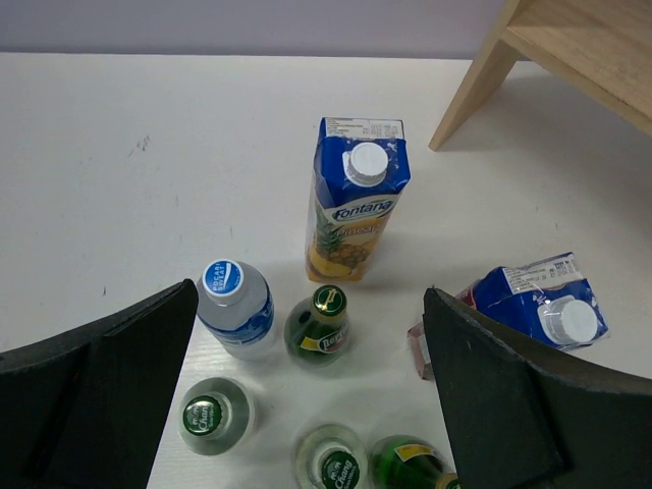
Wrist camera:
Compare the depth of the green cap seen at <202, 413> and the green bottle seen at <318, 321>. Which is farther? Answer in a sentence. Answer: Checking the green cap seen at <202, 413> against the green bottle seen at <318, 321>, the farther from the camera turns out to be the green bottle.
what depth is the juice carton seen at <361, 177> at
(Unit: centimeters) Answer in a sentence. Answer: The juice carton seen at <361, 177> is at a depth of 29.9 centimeters.
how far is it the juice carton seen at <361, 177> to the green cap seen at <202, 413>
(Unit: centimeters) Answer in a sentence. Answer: The straight-line distance between the juice carton seen at <361, 177> and the green cap seen at <202, 413> is 20.5 centimeters.
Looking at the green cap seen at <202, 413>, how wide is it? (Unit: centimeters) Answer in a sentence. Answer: The green cap seen at <202, 413> has a width of 2.7 centimeters.
